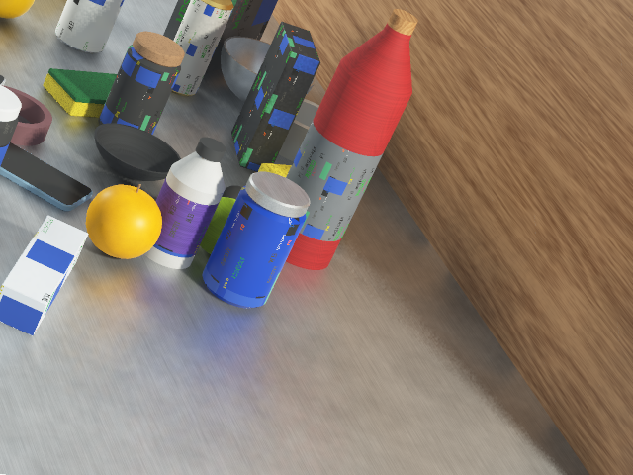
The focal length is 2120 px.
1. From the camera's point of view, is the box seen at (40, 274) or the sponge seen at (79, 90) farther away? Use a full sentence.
Between the sponge seen at (79, 90) and the box seen at (40, 274), the one lying at greater depth is the sponge.
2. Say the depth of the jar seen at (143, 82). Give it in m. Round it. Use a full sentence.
The camera sees the jar seen at (143, 82) at a depth of 2.5 metres.
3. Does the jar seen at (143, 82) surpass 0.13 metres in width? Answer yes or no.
no
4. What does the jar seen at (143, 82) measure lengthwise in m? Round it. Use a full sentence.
The length of the jar seen at (143, 82) is about 0.1 metres.
